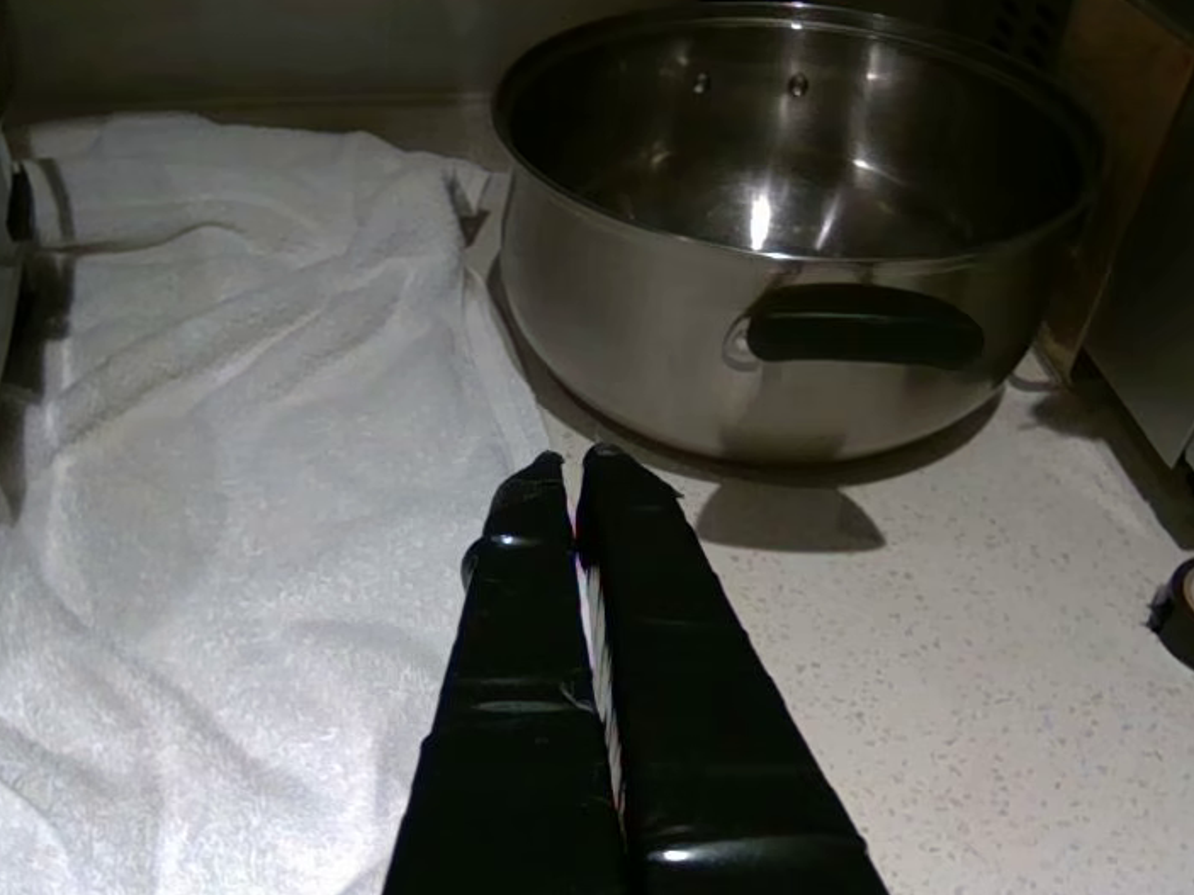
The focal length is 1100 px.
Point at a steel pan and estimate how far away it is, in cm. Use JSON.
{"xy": [790, 209], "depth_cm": 54.8}
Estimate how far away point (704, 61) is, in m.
0.542
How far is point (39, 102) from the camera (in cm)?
63.5
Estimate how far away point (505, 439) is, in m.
0.468
